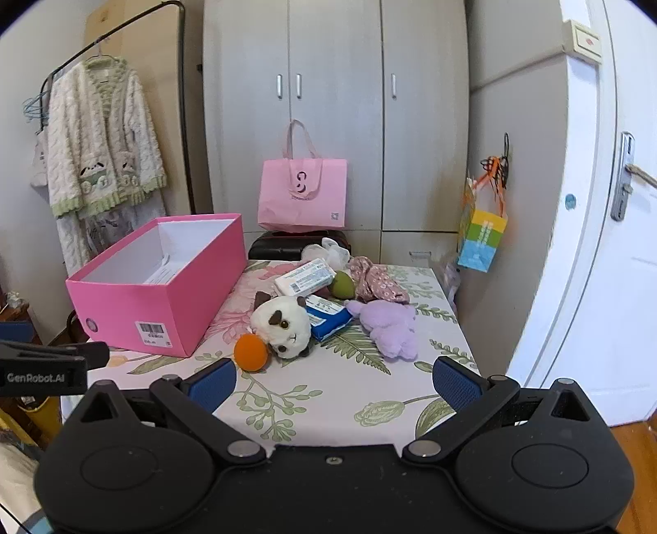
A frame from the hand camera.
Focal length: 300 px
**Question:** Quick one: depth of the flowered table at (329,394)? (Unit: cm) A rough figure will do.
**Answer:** 32 centimetres

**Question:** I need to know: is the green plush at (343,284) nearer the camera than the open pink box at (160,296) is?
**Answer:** No

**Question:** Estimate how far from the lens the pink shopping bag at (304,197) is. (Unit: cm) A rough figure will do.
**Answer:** 105 centimetres

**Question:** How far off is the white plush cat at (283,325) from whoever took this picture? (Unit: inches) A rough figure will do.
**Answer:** 13 inches

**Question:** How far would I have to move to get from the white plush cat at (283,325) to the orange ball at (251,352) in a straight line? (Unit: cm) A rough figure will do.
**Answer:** 5 centimetres

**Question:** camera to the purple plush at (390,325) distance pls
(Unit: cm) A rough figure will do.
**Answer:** 37 centimetres

